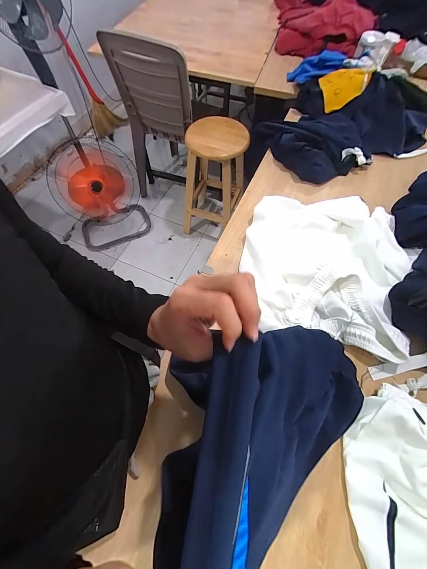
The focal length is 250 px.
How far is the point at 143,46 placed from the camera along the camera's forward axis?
101.8 centimetres

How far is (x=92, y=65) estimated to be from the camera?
1998 mm

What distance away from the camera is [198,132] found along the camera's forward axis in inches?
47.20

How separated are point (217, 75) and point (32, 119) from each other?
2.792 feet

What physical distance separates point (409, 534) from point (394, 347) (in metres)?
0.288

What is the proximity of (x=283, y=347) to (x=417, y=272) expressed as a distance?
0.370 meters

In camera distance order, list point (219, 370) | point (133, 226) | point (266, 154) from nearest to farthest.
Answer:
point (219, 370), point (266, 154), point (133, 226)

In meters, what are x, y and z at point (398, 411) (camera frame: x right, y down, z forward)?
(0.304, 0.209, 0.412)

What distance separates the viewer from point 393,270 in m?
0.579

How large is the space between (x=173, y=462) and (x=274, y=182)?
2.363 ft

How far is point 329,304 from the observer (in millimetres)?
534

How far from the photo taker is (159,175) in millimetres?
1899

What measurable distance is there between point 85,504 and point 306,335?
16.08 inches

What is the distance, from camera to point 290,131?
784 millimetres

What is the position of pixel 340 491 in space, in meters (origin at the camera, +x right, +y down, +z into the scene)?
(0.214, 0.348, 0.421)

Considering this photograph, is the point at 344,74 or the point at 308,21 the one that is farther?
the point at 308,21

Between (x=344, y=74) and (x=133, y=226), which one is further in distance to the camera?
(x=133, y=226)

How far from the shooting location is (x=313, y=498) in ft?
1.353

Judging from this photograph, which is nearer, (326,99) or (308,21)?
(326,99)

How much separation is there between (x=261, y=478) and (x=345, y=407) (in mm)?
251

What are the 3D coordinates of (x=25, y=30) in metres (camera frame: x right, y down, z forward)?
(-0.831, -1.126, 1.109)

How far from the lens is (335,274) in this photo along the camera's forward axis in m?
0.536

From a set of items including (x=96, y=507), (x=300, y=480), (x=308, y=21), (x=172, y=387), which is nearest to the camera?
(x=96, y=507)
